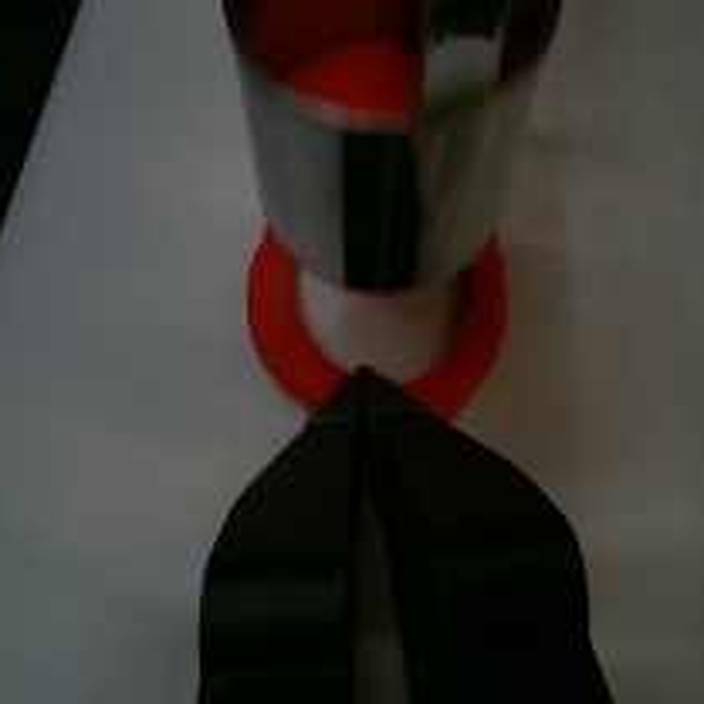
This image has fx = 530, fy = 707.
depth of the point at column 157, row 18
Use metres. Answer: 0.196
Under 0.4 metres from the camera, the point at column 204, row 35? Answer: yes
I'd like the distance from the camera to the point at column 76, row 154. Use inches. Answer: 6.9
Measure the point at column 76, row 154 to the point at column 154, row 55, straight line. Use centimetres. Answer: 4.0
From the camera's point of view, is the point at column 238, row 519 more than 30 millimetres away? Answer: yes
